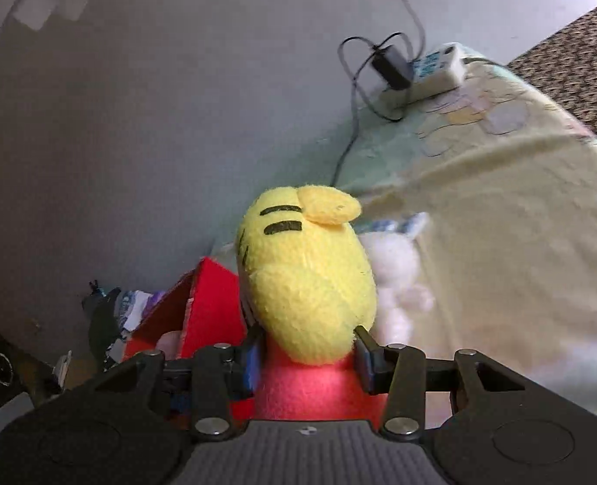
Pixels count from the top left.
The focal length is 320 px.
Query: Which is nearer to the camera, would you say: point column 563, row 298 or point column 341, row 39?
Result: The nearer one is point column 563, row 298.
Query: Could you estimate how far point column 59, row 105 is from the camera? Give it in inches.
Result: Approximately 23.9 inches.
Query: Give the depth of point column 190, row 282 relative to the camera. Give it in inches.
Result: It's roughly 17.1 inches from the lens.
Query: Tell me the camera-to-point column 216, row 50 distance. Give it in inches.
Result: The depth is 21.8 inches.
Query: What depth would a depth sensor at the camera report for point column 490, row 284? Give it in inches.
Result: The camera is 9.0 inches from point column 490, row 284.
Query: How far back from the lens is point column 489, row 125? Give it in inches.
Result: About 12.4 inches.
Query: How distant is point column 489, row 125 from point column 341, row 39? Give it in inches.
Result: They're about 14.4 inches apart.
